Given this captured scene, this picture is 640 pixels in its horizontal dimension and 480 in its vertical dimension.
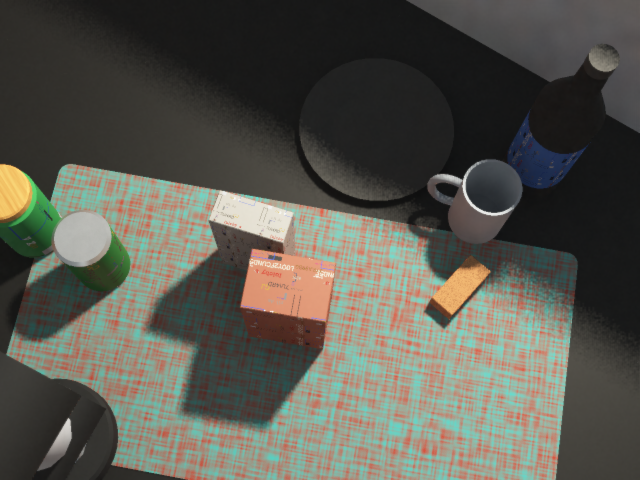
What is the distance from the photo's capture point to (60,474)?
3.062 feet

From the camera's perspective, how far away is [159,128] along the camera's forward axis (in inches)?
46.07

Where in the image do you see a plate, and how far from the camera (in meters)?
(376, 129), 1.170 meters

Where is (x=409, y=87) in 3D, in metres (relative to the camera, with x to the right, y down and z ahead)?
(0.117, -0.199, 1.181)

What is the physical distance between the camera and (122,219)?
113.2 cm

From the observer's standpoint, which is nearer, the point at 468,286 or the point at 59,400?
the point at 59,400

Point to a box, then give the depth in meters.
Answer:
[287,298], 0.942 meters

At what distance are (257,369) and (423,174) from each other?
0.320 meters

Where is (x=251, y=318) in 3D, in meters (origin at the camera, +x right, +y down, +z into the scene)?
(-0.074, 0.085, 0.983)

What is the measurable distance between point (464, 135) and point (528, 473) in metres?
0.429

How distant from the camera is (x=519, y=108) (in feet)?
3.891

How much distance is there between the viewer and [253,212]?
3.143ft

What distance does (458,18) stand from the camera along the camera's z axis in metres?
1.195

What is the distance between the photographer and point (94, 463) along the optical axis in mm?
1011

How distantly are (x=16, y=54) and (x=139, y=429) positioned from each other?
0.524 m

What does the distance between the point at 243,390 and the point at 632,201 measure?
0.544m

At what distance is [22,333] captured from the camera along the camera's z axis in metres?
1.088

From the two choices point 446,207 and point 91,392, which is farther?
point 446,207

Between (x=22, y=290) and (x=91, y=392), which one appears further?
(x=22, y=290)
